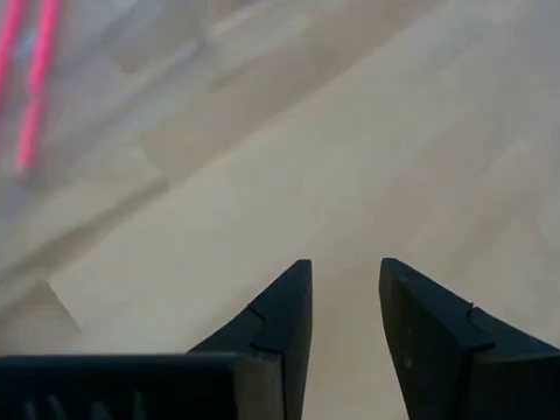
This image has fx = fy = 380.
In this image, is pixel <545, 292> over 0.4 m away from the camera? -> No.
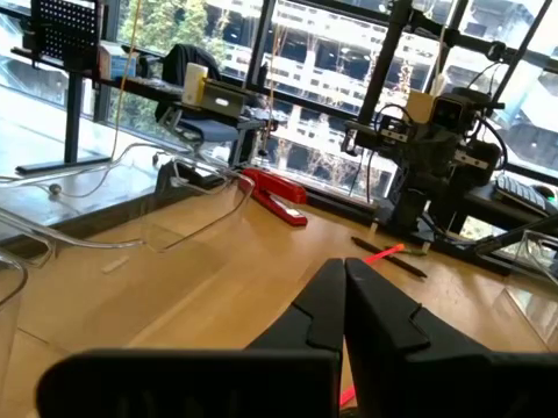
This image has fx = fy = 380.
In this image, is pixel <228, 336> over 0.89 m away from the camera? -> No.
